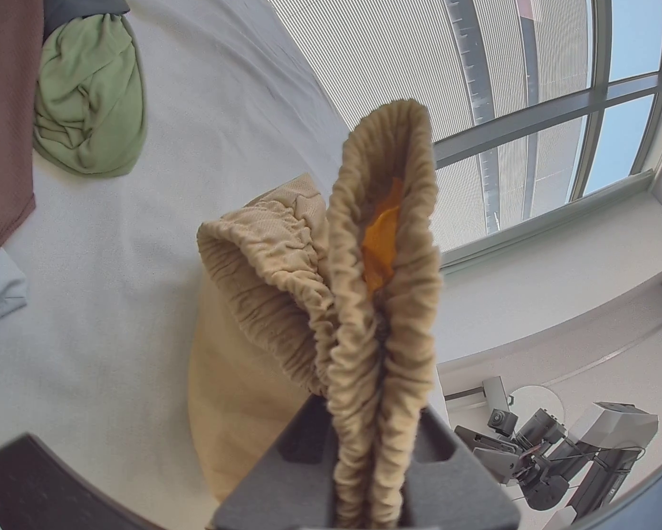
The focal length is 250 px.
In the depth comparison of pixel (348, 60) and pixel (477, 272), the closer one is pixel (348, 60).
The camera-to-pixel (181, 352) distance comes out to 0.17 m.
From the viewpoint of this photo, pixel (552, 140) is 1.11 m away.
